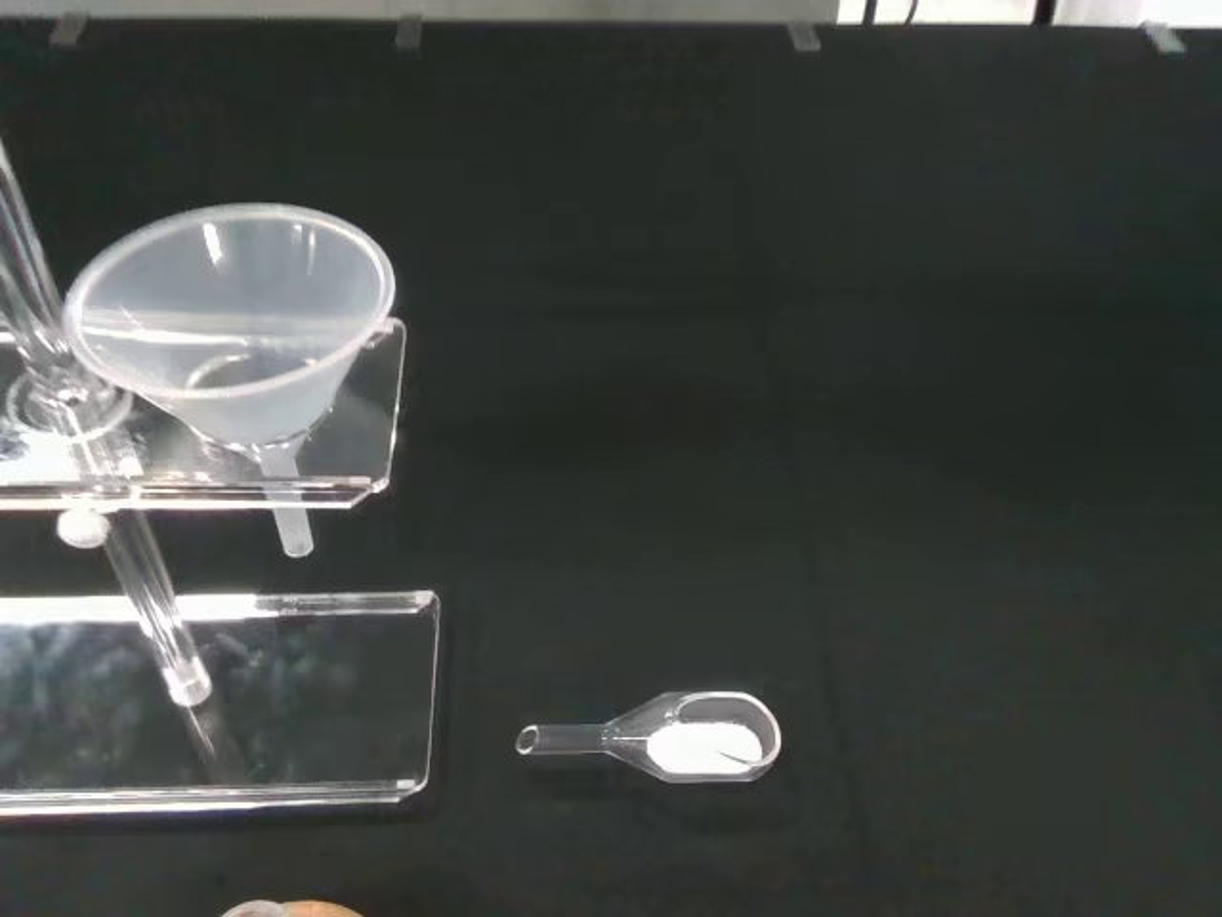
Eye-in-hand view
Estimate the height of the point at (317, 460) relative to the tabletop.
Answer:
0.173 metres
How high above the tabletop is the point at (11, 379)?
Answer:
0.179 metres
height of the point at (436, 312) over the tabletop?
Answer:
0.000 metres
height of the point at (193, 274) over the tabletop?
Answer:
0.204 metres
